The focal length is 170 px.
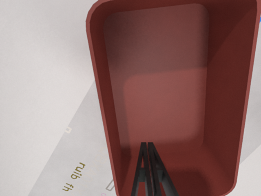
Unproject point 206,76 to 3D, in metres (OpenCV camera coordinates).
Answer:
(0.091, -0.026, 0.208)

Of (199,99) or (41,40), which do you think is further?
(199,99)

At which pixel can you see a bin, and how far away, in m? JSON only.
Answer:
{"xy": [174, 87], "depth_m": 0.212}

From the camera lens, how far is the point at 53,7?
0.183 metres

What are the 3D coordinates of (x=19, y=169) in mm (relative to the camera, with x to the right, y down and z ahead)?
(-163, 105, 256)

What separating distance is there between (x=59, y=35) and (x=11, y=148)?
17.3 cm

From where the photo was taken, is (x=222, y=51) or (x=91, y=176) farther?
(x=91, y=176)

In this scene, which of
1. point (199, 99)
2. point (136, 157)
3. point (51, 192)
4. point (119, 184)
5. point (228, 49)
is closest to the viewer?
point (228, 49)

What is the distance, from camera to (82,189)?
10.69 inches

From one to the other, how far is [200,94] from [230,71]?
0.203 ft

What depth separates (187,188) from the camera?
0.623 ft

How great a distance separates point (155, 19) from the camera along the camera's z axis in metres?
0.185

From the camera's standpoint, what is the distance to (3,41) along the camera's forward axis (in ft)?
0.635

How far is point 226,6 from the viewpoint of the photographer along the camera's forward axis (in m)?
0.149

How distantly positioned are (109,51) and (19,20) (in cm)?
10.1

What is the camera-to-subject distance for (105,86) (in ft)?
0.533

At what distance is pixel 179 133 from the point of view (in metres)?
0.236

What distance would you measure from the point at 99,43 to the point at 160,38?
7.4 centimetres
